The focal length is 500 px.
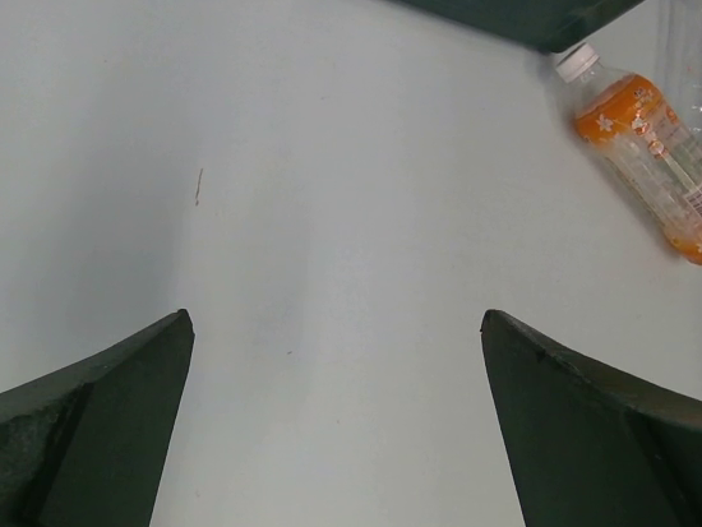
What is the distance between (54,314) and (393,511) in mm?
248

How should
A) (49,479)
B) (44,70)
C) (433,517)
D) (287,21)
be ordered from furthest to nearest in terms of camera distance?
(287,21), (433,517), (44,70), (49,479)

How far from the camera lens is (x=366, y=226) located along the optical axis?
0.362 meters

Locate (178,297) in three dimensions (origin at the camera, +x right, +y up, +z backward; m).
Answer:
(-0.108, -0.022, -0.309)

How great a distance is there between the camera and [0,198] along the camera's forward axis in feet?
0.933

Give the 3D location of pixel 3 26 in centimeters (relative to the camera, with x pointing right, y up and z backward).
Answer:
(-21.4, 14.6, -30.0)

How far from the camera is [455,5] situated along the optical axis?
39.6 cm

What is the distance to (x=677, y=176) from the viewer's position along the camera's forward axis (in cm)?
40.8

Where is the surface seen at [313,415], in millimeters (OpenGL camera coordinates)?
(-25, -99, -326)

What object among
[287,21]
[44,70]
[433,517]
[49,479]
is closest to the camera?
[49,479]

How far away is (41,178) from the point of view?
29.4 centimetres

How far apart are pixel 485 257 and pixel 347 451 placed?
18.0 cm

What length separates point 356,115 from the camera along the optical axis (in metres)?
0.374

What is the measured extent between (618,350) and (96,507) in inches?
16.92

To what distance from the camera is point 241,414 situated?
1.018 feet

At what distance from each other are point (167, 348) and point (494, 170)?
1.115ft

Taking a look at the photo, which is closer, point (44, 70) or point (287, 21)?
point (44, 70)

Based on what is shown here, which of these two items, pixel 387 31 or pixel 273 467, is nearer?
pixel 273 467

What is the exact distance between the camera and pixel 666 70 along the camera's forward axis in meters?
0.505

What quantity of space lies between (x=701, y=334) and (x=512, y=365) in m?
0.439

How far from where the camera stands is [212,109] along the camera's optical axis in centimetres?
33.7

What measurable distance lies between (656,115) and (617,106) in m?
0.032

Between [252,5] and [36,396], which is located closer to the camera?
[36,396]
